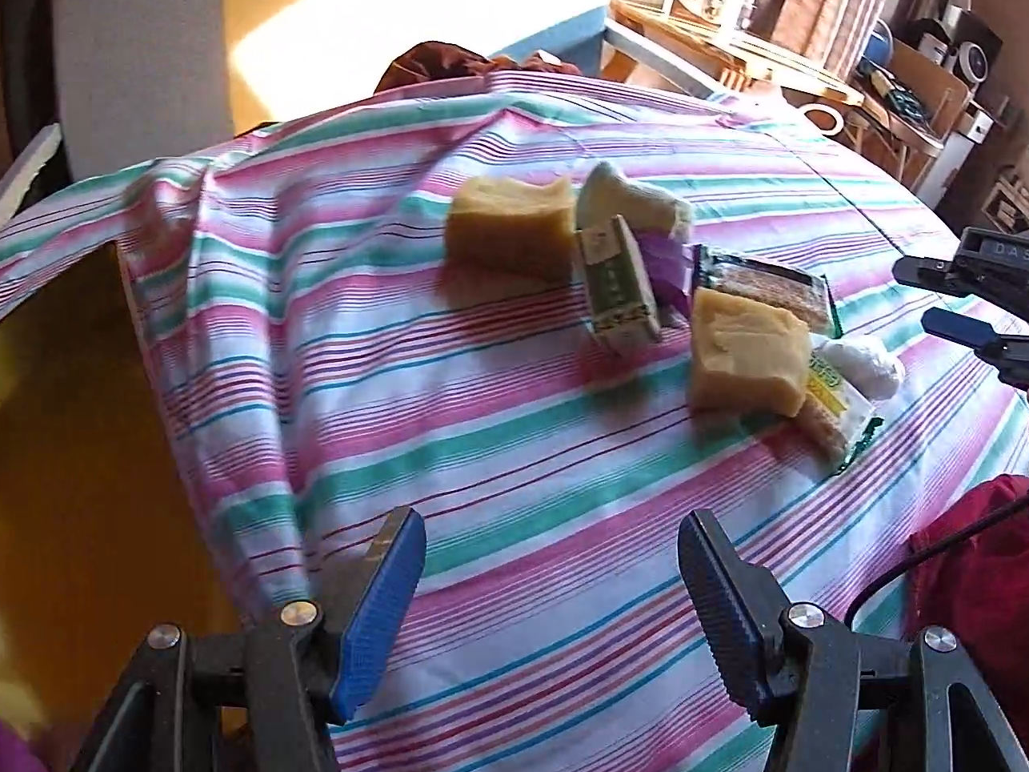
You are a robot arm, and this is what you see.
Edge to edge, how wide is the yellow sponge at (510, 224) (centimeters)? It's about 7.4 cm across.
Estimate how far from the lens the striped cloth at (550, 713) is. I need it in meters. It's roughly 0.156 m from the lens.
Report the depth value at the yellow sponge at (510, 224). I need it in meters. Approximately 0.266 m.
